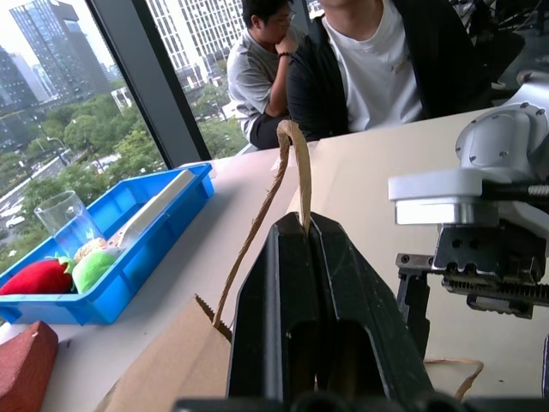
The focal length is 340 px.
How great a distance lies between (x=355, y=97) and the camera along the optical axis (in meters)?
0.861

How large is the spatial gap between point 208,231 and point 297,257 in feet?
1.547

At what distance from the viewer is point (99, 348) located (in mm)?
382

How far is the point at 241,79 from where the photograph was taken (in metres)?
1.118

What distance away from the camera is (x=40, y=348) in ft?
1.203

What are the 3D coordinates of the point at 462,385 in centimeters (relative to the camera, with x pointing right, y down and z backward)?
(12.6, 11.8, -22.4)

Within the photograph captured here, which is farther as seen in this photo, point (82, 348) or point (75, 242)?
point (75, 242)

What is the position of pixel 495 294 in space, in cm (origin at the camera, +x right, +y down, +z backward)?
(11.0, 4.3, -16.6)

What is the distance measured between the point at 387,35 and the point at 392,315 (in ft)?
2.940

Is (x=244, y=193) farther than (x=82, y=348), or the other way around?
(x=244, y=193)

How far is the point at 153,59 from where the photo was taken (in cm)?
94.9

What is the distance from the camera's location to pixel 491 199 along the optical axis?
0.144 meters

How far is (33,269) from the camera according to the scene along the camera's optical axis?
468mm

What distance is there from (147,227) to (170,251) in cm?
5.5

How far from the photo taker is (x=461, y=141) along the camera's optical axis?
21.7cm

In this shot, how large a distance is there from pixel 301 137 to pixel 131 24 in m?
1.030

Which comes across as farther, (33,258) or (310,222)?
(33,258)

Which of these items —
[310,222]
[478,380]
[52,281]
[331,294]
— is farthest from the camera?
[52,281]

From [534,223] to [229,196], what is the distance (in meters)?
0.505

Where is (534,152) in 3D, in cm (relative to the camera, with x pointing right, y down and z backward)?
(14.2, -3.1, -18.2)

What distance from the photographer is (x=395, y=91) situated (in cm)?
84.6

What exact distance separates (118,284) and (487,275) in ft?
1.297

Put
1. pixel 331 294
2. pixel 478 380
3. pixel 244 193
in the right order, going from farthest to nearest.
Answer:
pixel 244 193 > pixel 478 380 > pixel 331 294
